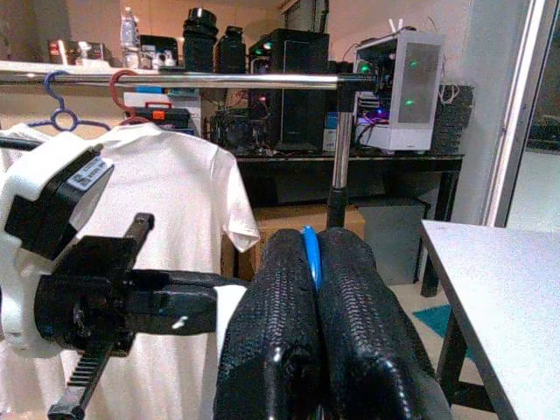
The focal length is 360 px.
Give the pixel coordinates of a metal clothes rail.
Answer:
[237,80]

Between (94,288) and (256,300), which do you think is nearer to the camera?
(256,300)

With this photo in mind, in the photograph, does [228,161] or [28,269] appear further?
[228,161]

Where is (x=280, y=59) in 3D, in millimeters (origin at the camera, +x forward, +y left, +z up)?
(1134, -5, 474)

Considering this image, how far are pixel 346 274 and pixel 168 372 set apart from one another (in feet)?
2.65

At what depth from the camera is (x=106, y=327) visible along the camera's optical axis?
18.2 cm

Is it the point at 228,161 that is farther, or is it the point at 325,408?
the point at 228,161

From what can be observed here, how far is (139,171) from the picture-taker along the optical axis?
667 mm

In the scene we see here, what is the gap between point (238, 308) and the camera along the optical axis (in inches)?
2.66

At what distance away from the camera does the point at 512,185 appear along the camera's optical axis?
152.8cm

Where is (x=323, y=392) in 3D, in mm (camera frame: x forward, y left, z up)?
(61, -8, -32)

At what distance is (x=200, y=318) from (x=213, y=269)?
0.59 m

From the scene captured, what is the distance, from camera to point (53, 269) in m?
0.18

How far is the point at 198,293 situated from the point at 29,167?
9.8cm

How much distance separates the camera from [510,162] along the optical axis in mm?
1512

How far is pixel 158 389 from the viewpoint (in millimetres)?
764

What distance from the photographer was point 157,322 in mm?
192
